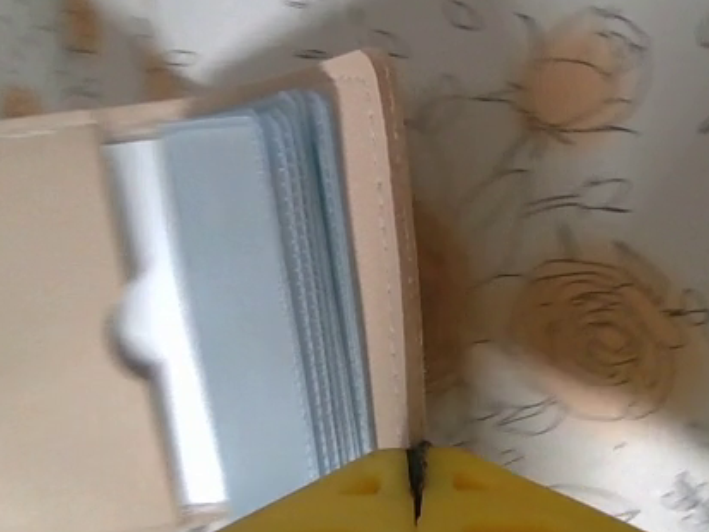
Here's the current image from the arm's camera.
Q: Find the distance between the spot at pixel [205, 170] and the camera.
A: approximately 130 millimetres
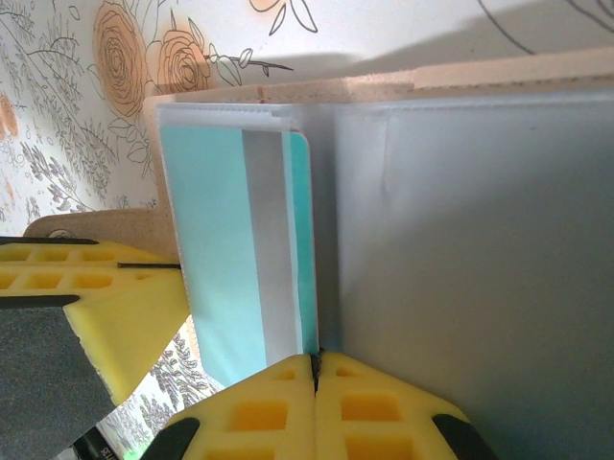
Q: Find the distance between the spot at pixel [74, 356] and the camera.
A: approximately 98 millimetres
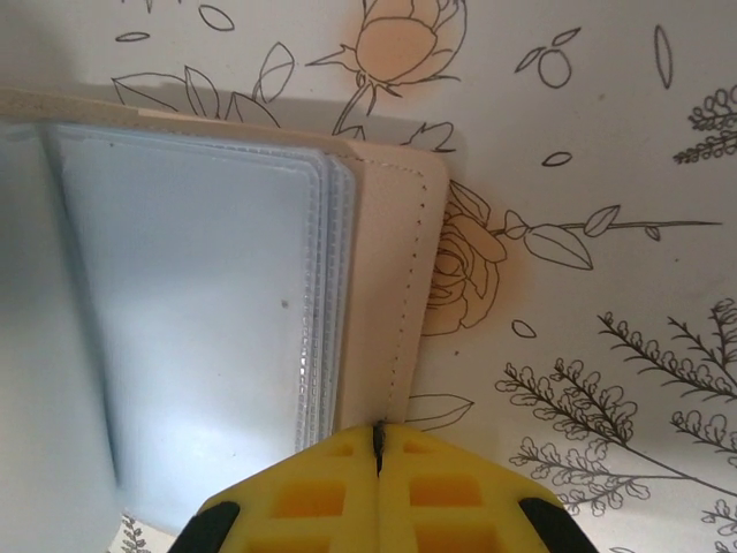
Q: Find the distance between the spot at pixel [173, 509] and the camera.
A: approximately 119 millimetres
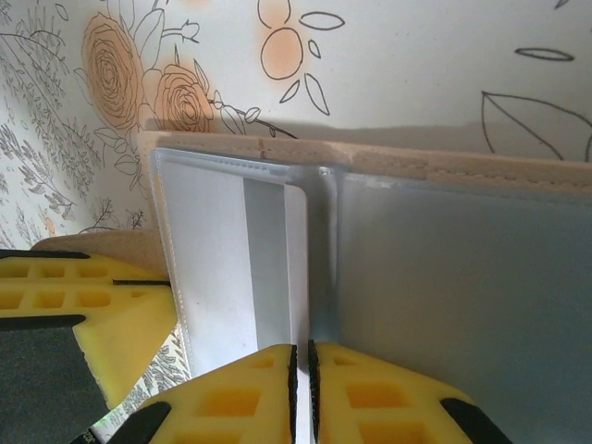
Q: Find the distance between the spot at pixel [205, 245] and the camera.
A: approximately 107 millimetres
